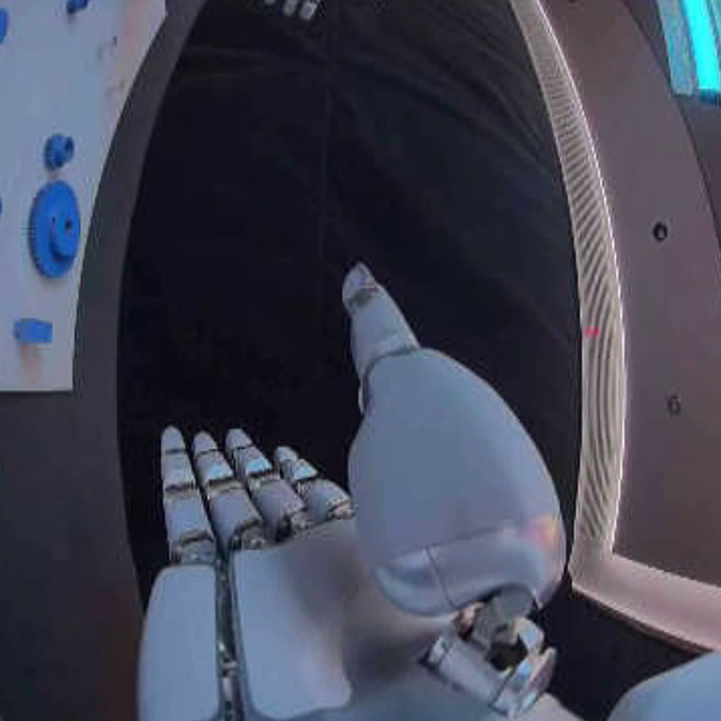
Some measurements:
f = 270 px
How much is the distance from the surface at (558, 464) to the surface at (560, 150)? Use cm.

About 128.0 cm, straight-line.

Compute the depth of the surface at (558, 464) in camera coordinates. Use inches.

33.8 in or so.

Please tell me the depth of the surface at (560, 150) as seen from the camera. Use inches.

41.1 in.

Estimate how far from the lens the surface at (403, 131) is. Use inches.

Maybe 30.6 in.

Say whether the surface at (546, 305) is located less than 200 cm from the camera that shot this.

Yes.

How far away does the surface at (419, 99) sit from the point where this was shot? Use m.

Estimated at 0.815 m.

